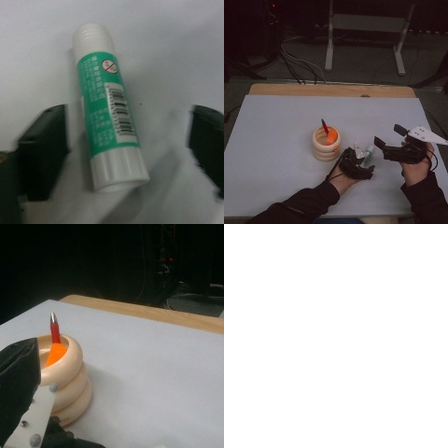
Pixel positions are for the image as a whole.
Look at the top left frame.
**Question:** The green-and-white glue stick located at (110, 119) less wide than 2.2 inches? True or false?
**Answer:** true

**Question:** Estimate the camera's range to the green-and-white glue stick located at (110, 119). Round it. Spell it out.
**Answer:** four inches

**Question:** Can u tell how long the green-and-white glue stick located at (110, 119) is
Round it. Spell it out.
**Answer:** four inches

